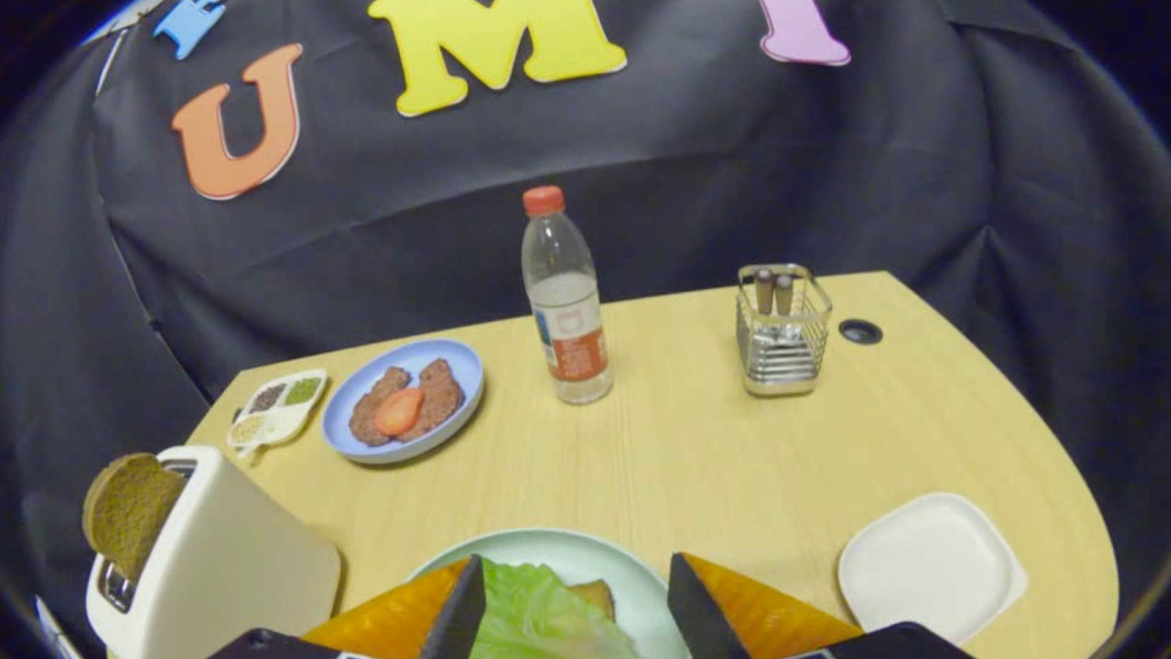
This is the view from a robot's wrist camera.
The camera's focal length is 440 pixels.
To place the pale plate at (898, 577) at the bottle, the robot would have to move it horizontally to the left in the image.
the bottle is the destination; in depth from the camera, the pale plate at (898, 577) goes farther
The answer for where the pale plate at (898, 577) is vertically in the image relative to the bottle is down.
